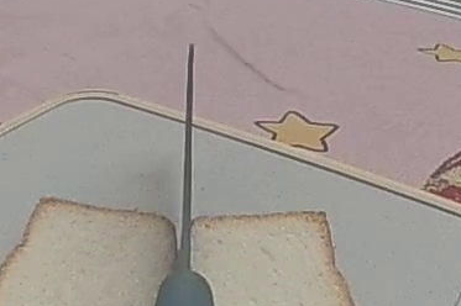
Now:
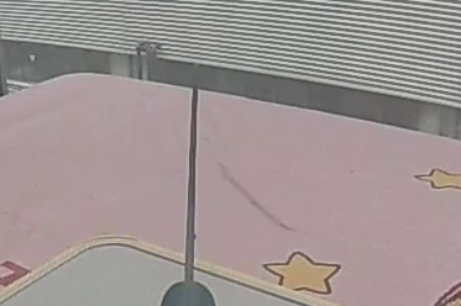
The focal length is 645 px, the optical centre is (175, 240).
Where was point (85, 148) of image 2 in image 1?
[69, 13]
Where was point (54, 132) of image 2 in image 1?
out of view
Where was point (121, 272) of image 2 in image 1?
[101, 124]
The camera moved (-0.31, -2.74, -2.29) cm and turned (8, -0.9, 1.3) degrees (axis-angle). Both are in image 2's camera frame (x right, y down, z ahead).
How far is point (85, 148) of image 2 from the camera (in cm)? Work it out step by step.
Match in image 1: (69, 13)
Lens distortion: too large to triangulate
Depth by eye ≈ 48.2 cm
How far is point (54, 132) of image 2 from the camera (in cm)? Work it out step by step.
Match in image 1: out of view, so can't triangulate
Depth by eye ≈ 51.6 cm
